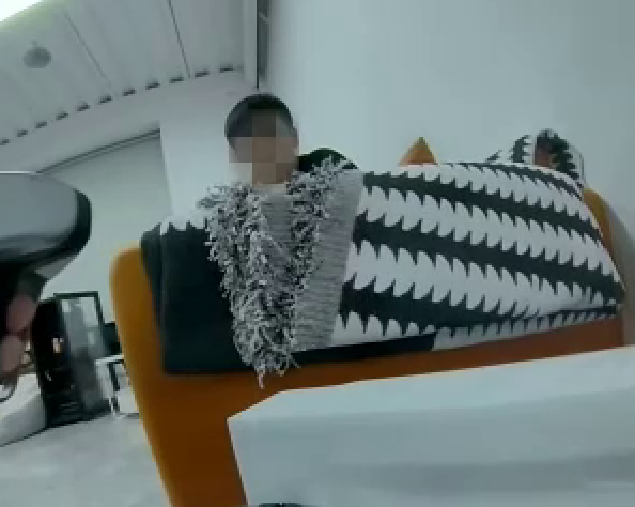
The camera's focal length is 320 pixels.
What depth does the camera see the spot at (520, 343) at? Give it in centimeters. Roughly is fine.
Looks like 31 cm.
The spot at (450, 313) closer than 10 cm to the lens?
No.
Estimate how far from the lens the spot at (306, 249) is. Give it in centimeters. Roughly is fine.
I'd say 27 cm.
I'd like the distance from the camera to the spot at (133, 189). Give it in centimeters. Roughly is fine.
287 cm, roughly.
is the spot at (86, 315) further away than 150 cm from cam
Yes.
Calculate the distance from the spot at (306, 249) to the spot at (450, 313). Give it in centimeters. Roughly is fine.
About 14 cm.
